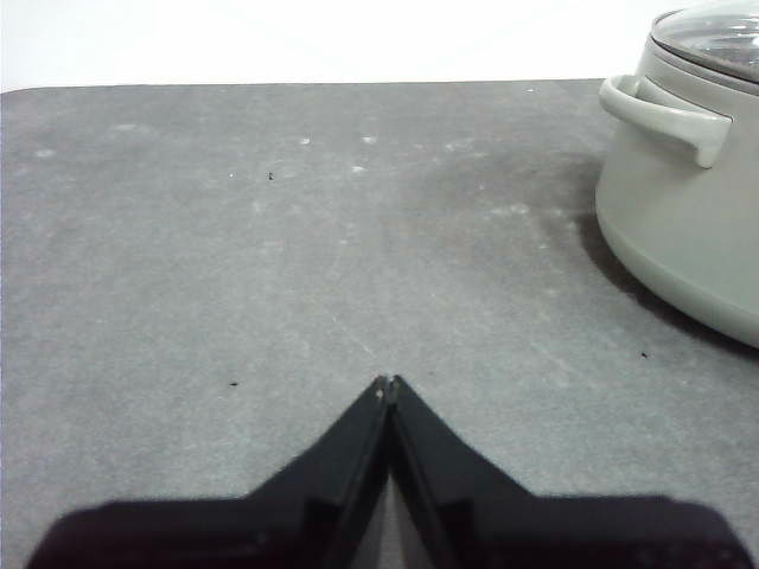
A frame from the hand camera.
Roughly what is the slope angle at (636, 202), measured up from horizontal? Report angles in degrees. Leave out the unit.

89

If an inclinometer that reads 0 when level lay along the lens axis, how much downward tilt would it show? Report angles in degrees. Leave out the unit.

37

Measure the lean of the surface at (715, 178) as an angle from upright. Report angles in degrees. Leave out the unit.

2

